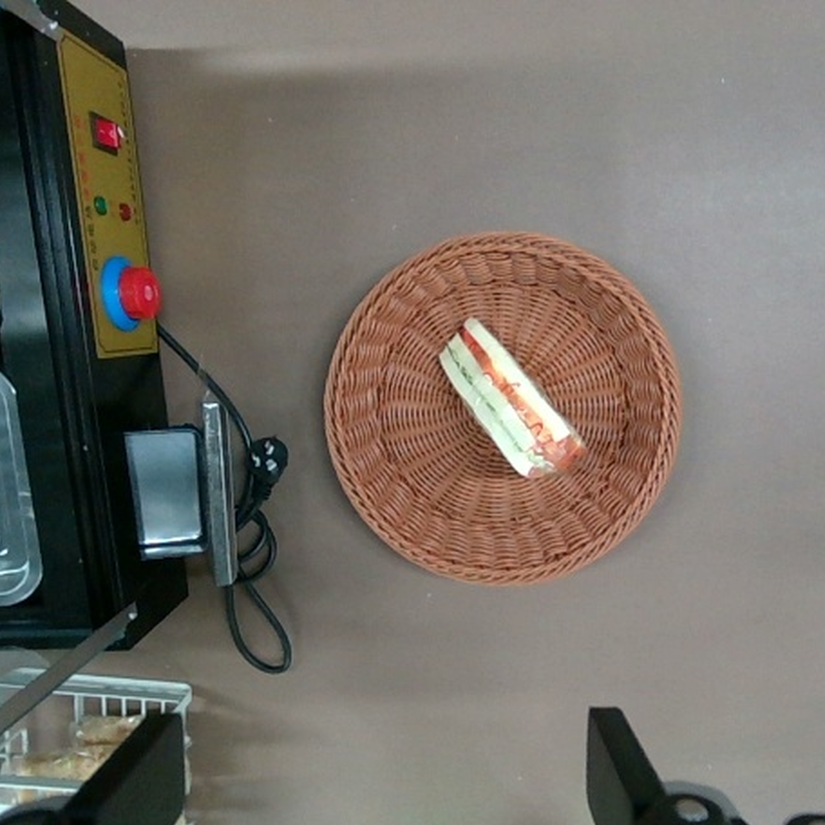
Locate the black appliance with one point. Not visible? Then just say "unknown".
(11, 328)
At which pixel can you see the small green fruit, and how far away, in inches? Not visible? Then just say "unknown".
unknown
